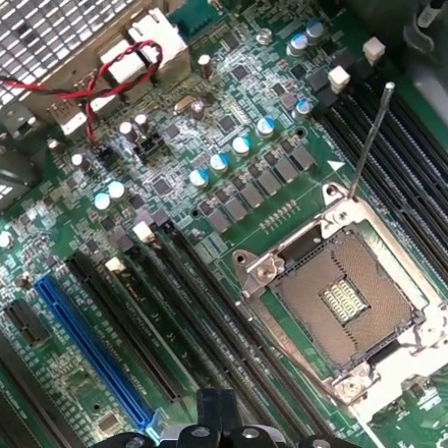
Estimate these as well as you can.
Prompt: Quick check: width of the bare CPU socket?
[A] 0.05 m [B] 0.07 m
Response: [A] 0.05 m

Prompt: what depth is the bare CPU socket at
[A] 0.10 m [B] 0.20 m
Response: [B] 0.20 m

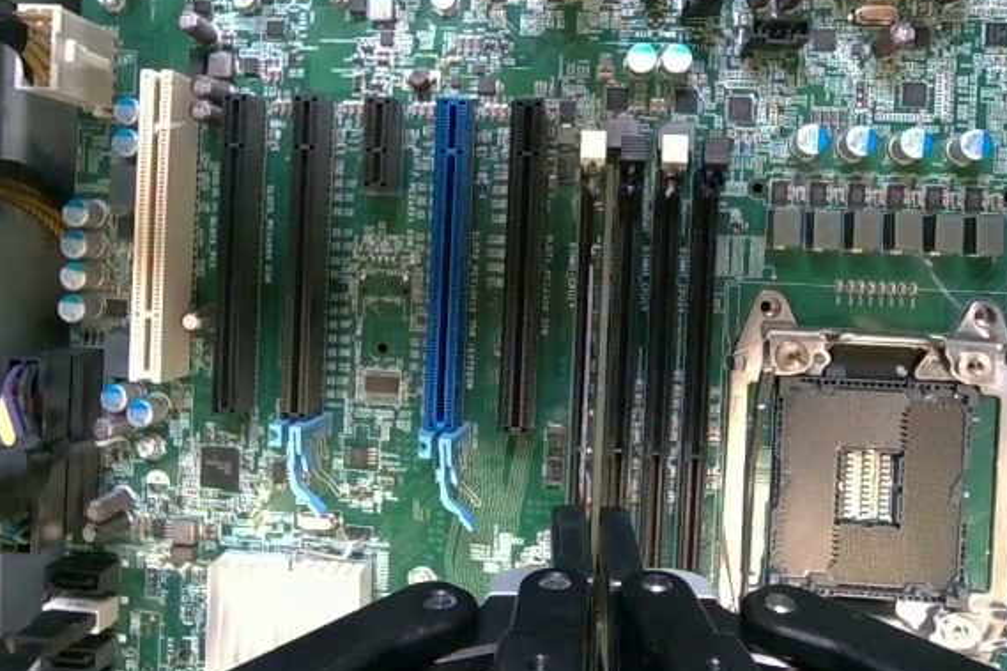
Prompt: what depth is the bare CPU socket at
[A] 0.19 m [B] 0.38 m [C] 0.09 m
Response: [A] 0.19 m

